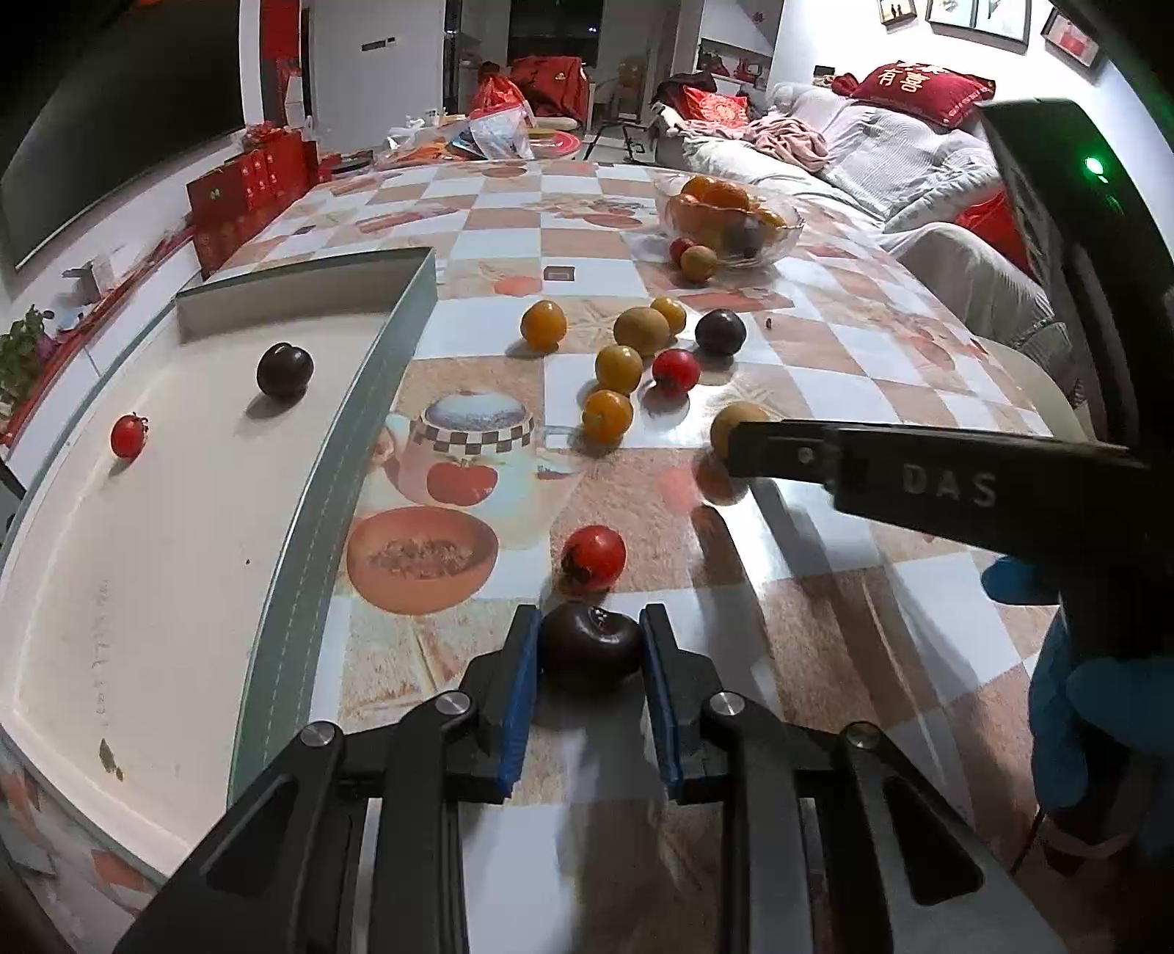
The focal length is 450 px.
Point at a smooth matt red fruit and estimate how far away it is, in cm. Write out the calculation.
Position in the image: (674, 369)
Edge pixels: (659, 354), (692, 387)
Apparent size = sqrt((692 - 659)**2 + (387 - 354)**2) = 47 px
Physical size ~ 2.0 cm
Distance from the camera = focal length * physical size / apparent size = 450 * 2.0 / 47 = 19.1 cm
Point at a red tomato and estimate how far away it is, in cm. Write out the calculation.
Position in the image: (593, 551)
Edge pixels: (578, 587), (608, 527)
Apparent size = sqrt((608 - 578)**2 + (587 - 527)**2) = 67 px
Physical size ~ 2.0 cm
Distance from the camera = focal length * physical size / apparent size = 450 * 2.0 / 67 = 13.4 cm
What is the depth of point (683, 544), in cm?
15.4
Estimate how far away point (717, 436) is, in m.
0.173
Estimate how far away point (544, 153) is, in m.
0.816
